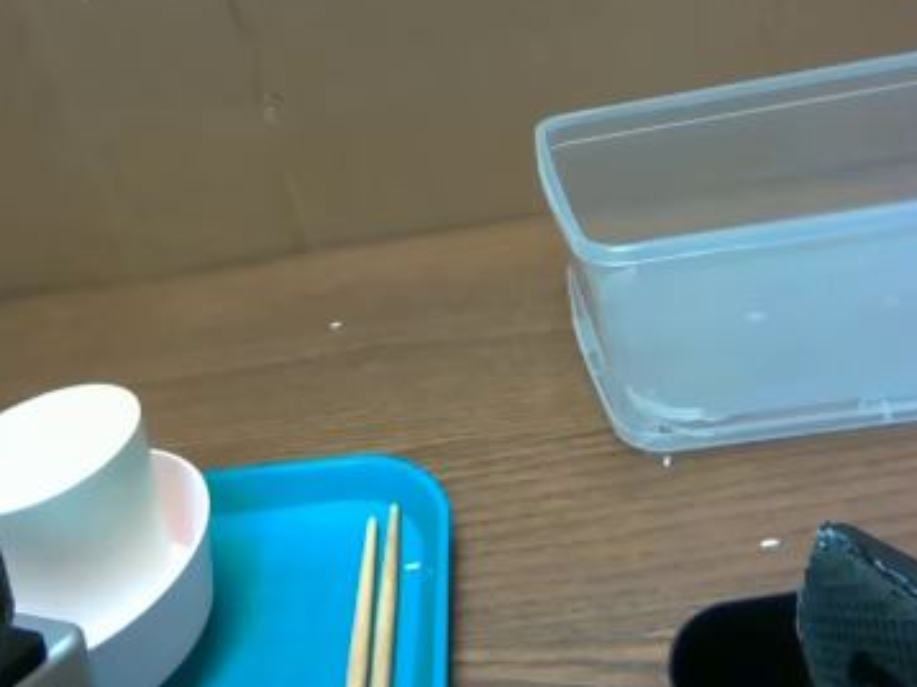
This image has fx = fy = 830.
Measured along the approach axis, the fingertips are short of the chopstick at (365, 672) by 0.13 meters.
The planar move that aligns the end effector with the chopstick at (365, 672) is 0.01 meters to the left and 0.18 meters down.
